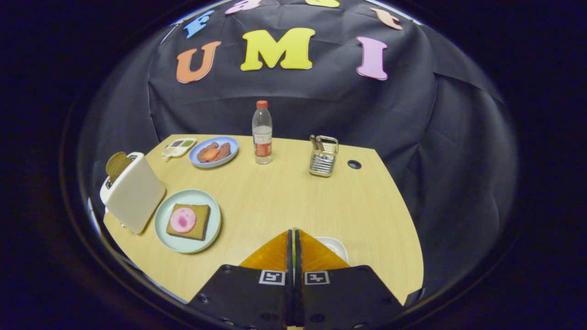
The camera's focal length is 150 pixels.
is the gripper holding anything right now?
no, it looks empty
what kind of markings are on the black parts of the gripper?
there are square black and white tag markers on them.
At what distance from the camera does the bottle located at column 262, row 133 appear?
42.0 cm
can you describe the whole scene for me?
a light wood table stands in front of a black cloth with big colorful letters on it. on the table there's a white toaster with bread in it, a plate with a slice of bread and a pink round topping, a blue plate of brownish food, a bottle with a red cap and a metal wire holder. a black gripper with orange fingers reaches in from the bottom.
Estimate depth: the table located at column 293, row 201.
37.7 cm
